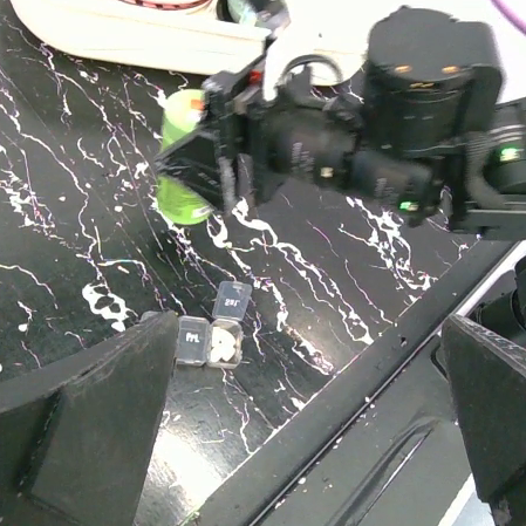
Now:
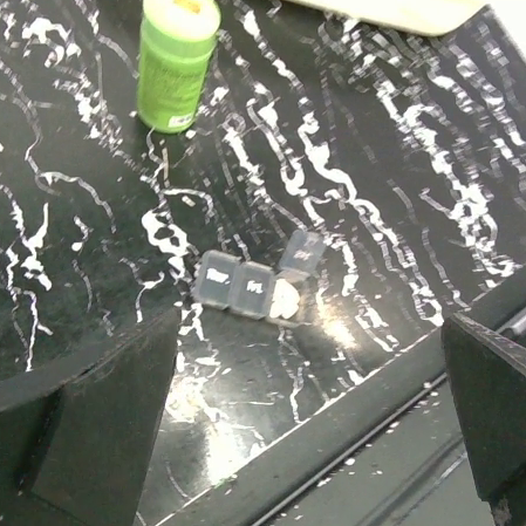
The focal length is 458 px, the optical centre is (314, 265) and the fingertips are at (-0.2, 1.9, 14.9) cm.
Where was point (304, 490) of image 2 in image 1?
[263, 514]
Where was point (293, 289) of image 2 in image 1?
[228, 334]
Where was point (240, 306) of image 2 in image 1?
[182, 357]
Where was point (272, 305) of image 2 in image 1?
[211, 351]
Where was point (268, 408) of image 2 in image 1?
[220, 445]
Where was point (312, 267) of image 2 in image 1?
[242, 312]
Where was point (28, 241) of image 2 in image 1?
out of view
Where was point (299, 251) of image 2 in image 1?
[227, 299]
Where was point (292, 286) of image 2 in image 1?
[227, 331]
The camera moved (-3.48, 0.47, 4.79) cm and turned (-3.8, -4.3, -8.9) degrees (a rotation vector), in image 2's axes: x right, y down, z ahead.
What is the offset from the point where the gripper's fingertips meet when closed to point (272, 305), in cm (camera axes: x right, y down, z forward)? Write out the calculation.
Same point in image 1: (211, 351)
Lens distortion: small
Corrected for the turn = (211, 351) rotated by (3.8, 4.3, 8.9) degrees = (238, 305)
Disparity in x = 238 - 272 = -34 px
Pixels from centre = 238 - 314 = -76 px
Depth = (focal length · move right - pixels from centre · move ahead) / disparity = (458 · (-3.48) - (-76) · 4.79) / (-34) = (-1593.84 - (-364.04)) / (-34) = -1229.8 / (-34) = 36.2 cm
Right of the camera = (x - centre x) · depth / focal length = (272 - 314) · 36.2 / 458 = -3.3 cm
Down from the camera = (y - centre y) · depth / focal length = (305 - 265) · 36.2 / 458 = 3.2 cm
From the fingertips = (right, down, depth) - fingertips = (-3.3, 3.2, 36.2) - (-0.2, 1.9, 14.9) = (-3.1, 1.3, 21.3) cm
Would closing now pinch that exact spot? no
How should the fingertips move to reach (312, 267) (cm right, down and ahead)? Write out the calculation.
Same point in image 1: (242, 312)
Lens distortion: small
Corrected for the turn = (242, 312) rotated by (3.8, 4.3, 8.9) degrees = (273, 272)
Disparity in x = 273 - 312 = -39 px
Pixels from centre = 273 - 314 = -41 px
Depth = (focal length · move right - pixels from centre · move ahead) / disparity = (458 · (-3.48) - (-41) · 4.79) / (-39) = (-1593.84 - (-196.39)) / (-39) = -1397.45 / (-39) = 35.8 cm
Right of the camera = (x - centre x) · depth / focal length = (312 - 314) · 35.8 / 458 = -0.2 cm
Down from the camera = (y - centre y) · depth / focal length = (267 - 265) · 35.8 / 458 = 0.2 cm
From the fingertips = (right, down, depth) - fingertips = (-0.2, 0.2, 35.8) - (-0.2, 1.9, 14.9) = (0.0, -1.7, 20.9) cm
Would closing now pinch that exact spot? no
